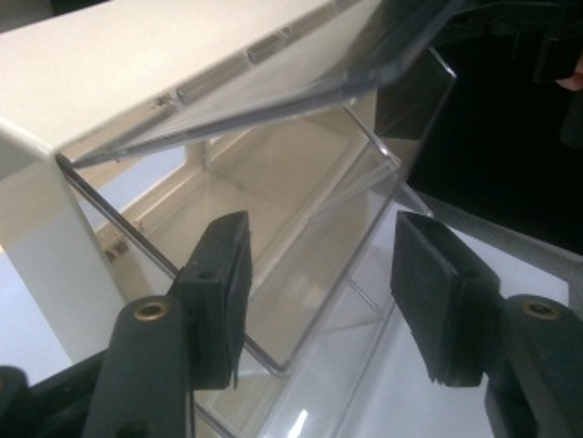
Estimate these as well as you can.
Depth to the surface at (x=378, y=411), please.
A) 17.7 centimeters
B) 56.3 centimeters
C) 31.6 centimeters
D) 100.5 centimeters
C
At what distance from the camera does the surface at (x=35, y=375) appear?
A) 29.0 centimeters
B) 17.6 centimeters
A
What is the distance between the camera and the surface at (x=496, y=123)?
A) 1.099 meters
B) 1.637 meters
A
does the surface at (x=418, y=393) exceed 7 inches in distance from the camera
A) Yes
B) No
A
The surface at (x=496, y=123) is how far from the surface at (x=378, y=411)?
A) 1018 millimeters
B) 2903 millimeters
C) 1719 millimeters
A
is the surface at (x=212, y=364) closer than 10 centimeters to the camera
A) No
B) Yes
B
